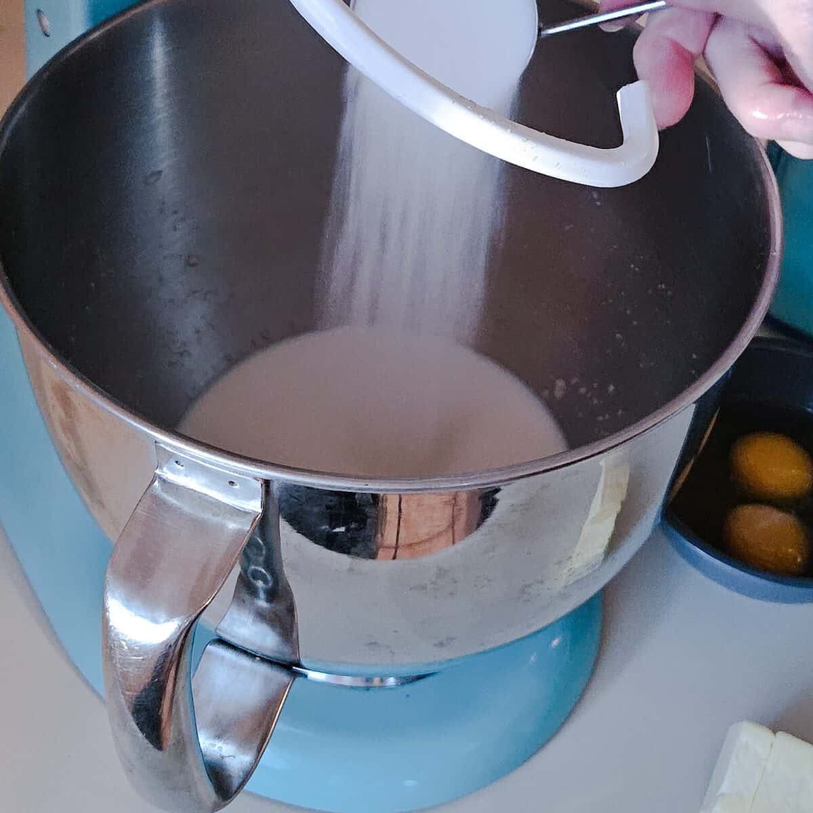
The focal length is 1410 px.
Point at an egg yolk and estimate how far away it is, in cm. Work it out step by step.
Position in the image: (767, 539)
Endpoints: (726, 519), (809, 559)
Size in pixels = sqrt((809 - 726)^2 + (559 - 519)^2) = 92 px
Actual size ≈ 3.8 cm
Depth = focal length * actual size / size in pixels = 1410 * 3.8 / 92 = 58.2 cm
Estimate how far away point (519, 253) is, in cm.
64.3
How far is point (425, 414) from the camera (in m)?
0.64
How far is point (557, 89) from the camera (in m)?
0.60
